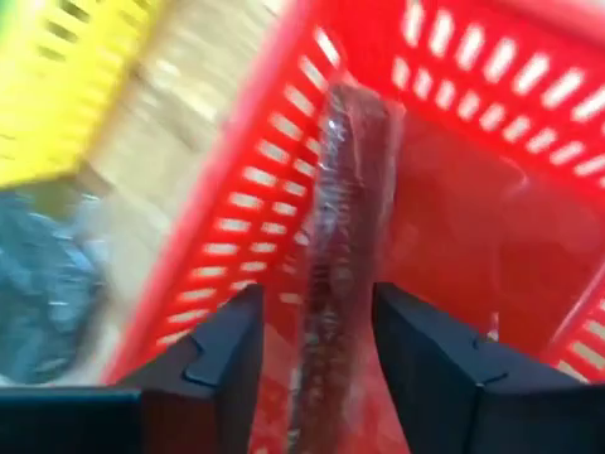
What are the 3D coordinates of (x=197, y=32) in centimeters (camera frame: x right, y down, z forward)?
(-3.9, -7.1, 14.8)

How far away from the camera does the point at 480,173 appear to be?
0.13m

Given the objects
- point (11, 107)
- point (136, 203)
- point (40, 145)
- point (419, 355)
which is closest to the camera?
point (419, 355)

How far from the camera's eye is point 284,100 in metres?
0.09

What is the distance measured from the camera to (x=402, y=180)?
0.13m

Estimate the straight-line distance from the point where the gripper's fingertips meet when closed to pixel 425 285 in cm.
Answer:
4.0

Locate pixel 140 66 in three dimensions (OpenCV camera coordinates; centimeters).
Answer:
(-6.1, -6.1, 15.2)

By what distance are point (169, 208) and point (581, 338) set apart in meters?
0.14

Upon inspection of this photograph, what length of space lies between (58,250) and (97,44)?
80 mm

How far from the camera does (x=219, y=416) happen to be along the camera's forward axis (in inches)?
2.36

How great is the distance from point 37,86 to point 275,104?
7.5cm

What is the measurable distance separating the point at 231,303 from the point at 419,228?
0.07m

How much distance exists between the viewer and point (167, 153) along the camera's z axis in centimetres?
15.2

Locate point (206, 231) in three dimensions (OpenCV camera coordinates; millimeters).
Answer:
(-23, 1, 96)

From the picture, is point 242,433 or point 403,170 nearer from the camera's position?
point 242,433

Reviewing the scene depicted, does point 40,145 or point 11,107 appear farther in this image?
point 40,145

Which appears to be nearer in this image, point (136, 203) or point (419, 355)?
point (419, 355)

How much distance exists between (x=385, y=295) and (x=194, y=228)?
47mm

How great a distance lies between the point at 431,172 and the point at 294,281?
57 mm

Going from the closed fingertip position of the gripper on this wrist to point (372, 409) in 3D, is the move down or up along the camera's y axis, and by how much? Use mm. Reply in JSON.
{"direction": "down", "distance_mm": 40}

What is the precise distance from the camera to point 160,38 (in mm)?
150

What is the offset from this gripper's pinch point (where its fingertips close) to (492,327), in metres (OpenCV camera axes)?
(0.052, 0.012, 0.018)

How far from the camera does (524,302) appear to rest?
0.414 ft

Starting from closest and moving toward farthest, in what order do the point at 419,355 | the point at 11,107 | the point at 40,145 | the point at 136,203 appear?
the point at 419,355, the point at 11,107, the point at 40,145, the point at 136,203

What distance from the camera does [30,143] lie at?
0.13m

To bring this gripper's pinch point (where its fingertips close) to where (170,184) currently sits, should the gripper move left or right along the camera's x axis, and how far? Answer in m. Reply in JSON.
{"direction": "left", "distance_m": 0.056}

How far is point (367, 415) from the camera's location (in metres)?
0.13
